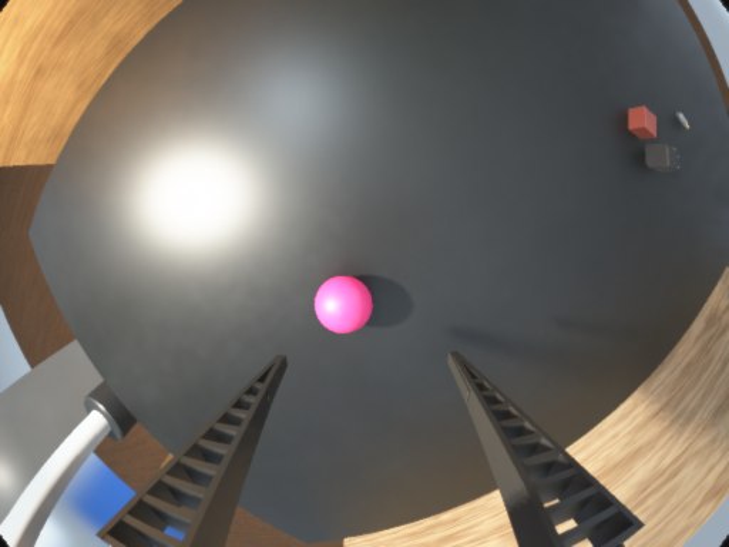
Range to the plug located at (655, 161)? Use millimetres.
about 160mm
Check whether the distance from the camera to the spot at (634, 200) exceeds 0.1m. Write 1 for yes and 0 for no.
1
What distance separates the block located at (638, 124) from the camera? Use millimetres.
about 152mm
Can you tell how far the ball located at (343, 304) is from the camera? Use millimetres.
about 173mm
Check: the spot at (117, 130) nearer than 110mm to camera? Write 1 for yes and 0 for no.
0
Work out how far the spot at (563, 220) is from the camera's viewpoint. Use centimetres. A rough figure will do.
about 20cm
